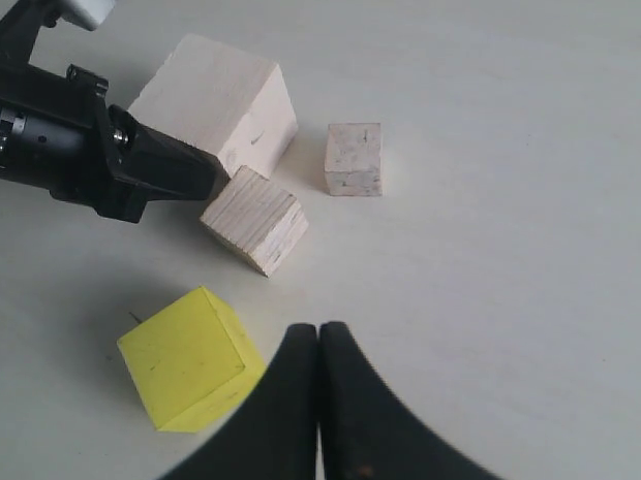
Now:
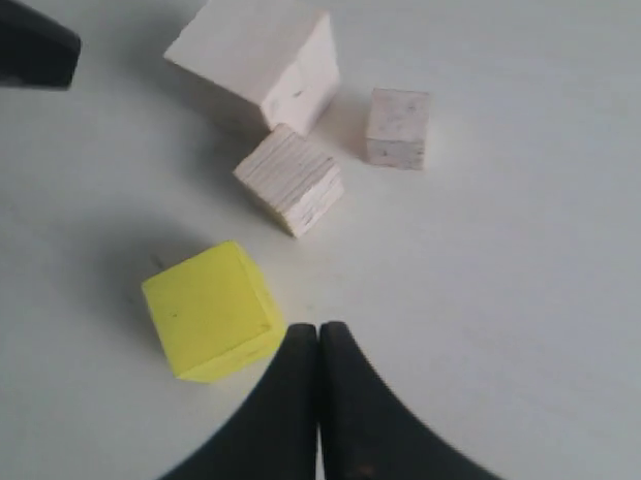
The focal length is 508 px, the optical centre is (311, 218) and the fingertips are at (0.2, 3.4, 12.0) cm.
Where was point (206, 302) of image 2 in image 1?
[181, 351]
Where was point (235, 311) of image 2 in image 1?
[210, 355]
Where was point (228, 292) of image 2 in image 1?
[202, 337]
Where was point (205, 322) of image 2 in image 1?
[181, 370]
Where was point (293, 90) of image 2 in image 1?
[249, 137]
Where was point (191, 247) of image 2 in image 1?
[167, 298]
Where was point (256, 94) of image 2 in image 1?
[212, 146]
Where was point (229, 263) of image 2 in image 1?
[200, 309]
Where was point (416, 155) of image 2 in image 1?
[373, 182]
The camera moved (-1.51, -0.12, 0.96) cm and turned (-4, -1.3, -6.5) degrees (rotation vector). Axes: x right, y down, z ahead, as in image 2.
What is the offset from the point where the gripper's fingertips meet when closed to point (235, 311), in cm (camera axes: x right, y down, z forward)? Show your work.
Match in image 1: (210, 355)
Lens distortion: small
With the camera's turn undone = (210, 355) rotated by (4, 1.3, 6.5) degrees = (211, 306)
Shift in x = 211 - 235 = -24 px
Pixels from centre = 211 - 311 = -100 px
Depth = (focal length * move right - pixels from centre * move ahead) / shift = (508 * (-1.51) - (-100) * 0.96) / (-24) = (-767.08 - (-96)) / (-24) = -671.08 / (-24) = 28.0 cm
Right of the camera = (x - centre x) * depth / focal length = (235 - 311) * 28.0 / 508 = -4.2 cm
Down from the camera = (y - centre y) * depth / focal length = (311 - 218) * 28.0 / 508 = 5.1 cm
From the fingertips = (right, down, depth) - fingertips = (-4.2, 5.1, 28.0) - (0.2, 3.4, 12.0) = (-4.4, 1.7, 16.0) cm
If I closed now, would that point be between the fingertips? no
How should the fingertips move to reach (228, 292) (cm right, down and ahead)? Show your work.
Match in image 1: (202, 337)
Lens distortion: small
With the camera's turn undone = (202, 337) rotated by (4, 1.3, 6.5) degrees = (205, 288)
Shift in x = 205 - 228 = -23 px
Pixels from centre = 205 - 311 = -106 px
Depth = (focal length * move right - pixels from centre * move ahead) / shift = (508 * (-1.51) - (-106) * 0.96) / (-23) = (-767.08 - (-101.76)) / (-23) = -665.32 / (-23) = 28.9 cm
Right of the camera = (x - centre x) * depth / focal length = (228 - 311) * 28.9 / 508 = -4.7 cm
Down from the camera = (y - centre y) * depth / focal length = (292 - 218) * 28.9 / 508 = 4.2 cm
From the fingertips = (right, down, depth) - fingertips = (-4.7, 4.2, 28.9) - (0.2, 3.4, 12.0) = (-4.9, 0.8, 16.9) cm
If I closed now, would that point be between the fingertips? no
